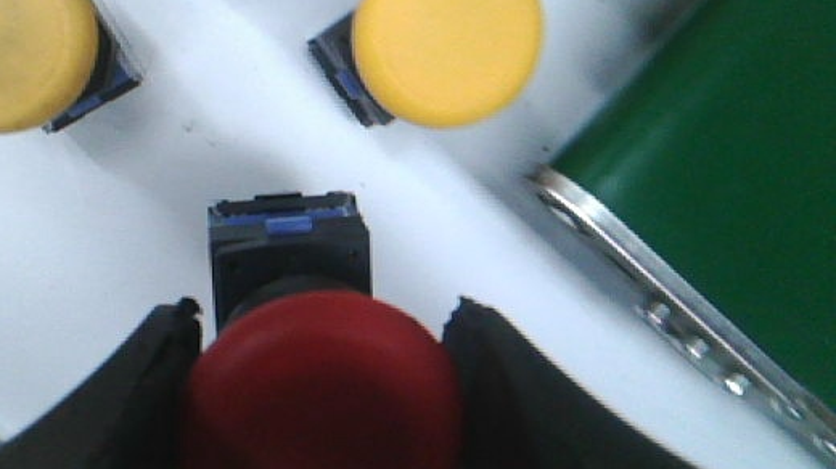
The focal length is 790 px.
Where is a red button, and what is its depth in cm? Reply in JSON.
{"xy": [319, 452], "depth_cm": 10.3}
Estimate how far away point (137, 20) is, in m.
0.223
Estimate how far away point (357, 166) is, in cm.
23.6
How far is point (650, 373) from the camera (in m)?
0.257
